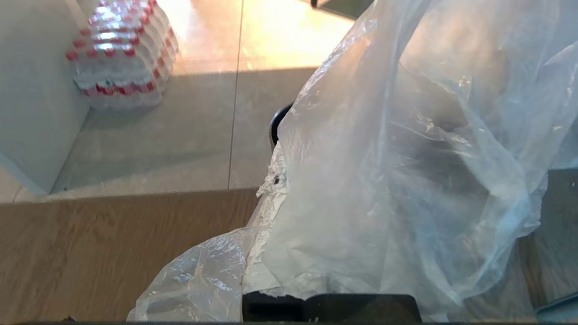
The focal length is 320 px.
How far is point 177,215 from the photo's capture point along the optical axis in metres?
0.861

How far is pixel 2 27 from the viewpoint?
2.539 ft

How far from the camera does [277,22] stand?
1459mm

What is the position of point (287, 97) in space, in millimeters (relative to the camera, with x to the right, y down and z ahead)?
(-8, -228, 1136)

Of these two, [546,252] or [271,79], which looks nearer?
[546,252]

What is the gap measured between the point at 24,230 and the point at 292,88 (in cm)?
90.5

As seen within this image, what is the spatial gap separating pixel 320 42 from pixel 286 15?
10.69 inches

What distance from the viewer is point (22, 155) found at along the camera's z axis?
0.821 meters

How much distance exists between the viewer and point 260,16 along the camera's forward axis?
149.6 cm

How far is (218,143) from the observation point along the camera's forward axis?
1.012 meters

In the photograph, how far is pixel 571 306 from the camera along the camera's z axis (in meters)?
0.611

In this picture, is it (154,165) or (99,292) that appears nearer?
(99,292)

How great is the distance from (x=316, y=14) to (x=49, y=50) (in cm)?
106.6

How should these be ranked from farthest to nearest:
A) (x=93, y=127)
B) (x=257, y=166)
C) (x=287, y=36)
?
(x=287, y=36), (x=93, y=127), (x=257, y=166)

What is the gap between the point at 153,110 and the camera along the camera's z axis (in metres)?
1.117

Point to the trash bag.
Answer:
[402, 168]

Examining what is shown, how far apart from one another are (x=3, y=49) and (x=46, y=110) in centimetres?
19.0

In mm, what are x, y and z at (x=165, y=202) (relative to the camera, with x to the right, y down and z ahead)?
(-344, 110, 888)
